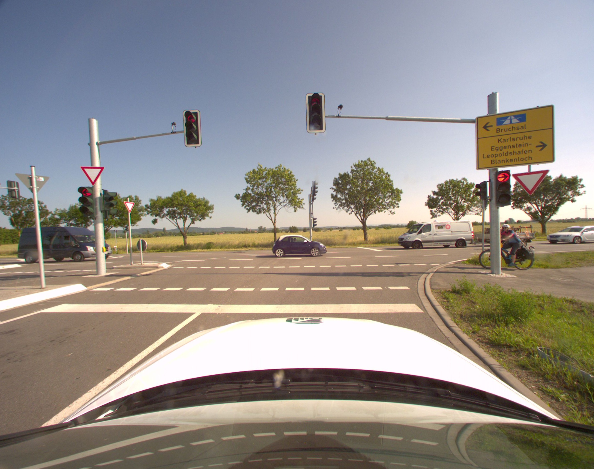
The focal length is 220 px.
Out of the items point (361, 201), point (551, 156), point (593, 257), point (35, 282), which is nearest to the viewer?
point (551, 156)

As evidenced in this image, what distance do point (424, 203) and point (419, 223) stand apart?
21574 millimetres

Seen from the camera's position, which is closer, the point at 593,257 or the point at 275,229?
the point at 593,257

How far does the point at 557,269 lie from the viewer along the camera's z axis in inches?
334

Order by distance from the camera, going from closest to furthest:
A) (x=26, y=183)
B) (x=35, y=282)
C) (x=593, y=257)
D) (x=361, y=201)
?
(x=26, y=183) < (x=35, y=282) < (x=593, y=257) < (x=361, y=201)

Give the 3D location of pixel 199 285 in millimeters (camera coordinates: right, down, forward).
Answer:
(-3027, 1534, 6601)

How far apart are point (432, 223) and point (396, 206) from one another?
12.9 m

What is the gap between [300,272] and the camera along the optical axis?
8408mm

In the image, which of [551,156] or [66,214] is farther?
[66,214]

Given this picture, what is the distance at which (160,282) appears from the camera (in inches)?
284

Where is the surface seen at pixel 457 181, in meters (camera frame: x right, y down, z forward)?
(22.68, -7.43, 32.22)

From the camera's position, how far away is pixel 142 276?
8277 millimetres

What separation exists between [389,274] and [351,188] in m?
25.6

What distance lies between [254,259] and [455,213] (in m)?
35.5

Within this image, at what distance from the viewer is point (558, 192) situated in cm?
3224

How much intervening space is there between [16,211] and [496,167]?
6091cm

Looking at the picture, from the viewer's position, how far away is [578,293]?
5263mm

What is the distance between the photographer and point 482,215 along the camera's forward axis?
105 ft

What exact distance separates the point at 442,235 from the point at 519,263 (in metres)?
10.7

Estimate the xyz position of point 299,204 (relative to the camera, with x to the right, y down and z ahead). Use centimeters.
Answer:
(-29, -460, 3575)

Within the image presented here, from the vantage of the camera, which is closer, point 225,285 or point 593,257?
point 225,285

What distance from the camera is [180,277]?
7897 millimetres

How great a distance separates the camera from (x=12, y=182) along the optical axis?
17.3 metres
